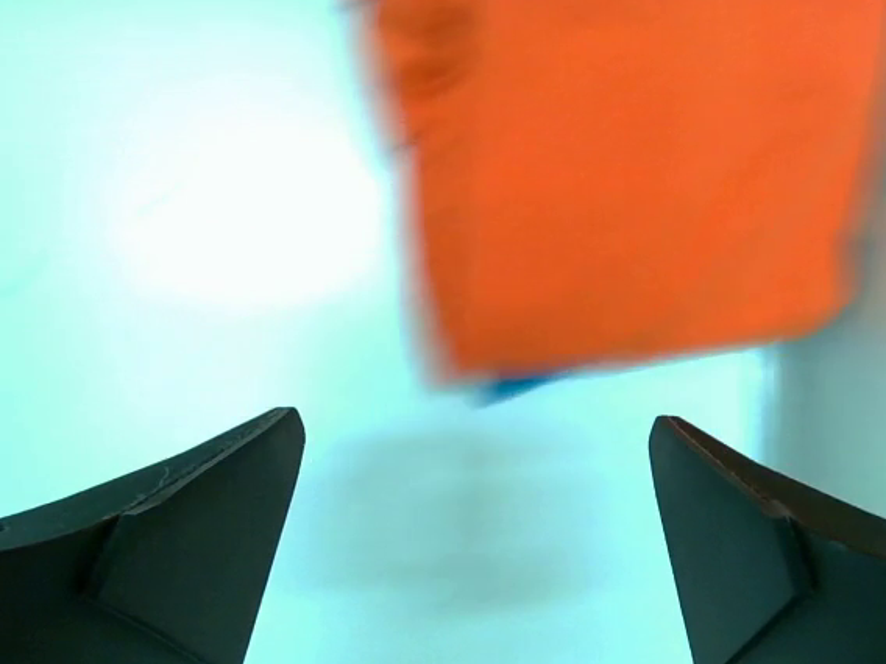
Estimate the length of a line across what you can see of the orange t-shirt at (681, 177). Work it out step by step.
True size ≈ 23.8 cm
Endpoints: (414, 177), (871, 177)
Apparent size = 871 - 414 = 457 px
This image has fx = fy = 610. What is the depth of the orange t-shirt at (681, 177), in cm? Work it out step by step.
Distance = focal length × true size / apparent size = 610 × 23.8 / 457 = 31.8 cm
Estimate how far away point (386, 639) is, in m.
0.332
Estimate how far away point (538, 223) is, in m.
0.312
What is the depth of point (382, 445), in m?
0.329
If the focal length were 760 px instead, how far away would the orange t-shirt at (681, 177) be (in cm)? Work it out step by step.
Distance = focal length × true size / apparent size = 760 × 23.8 / 457 = 39.6 cm
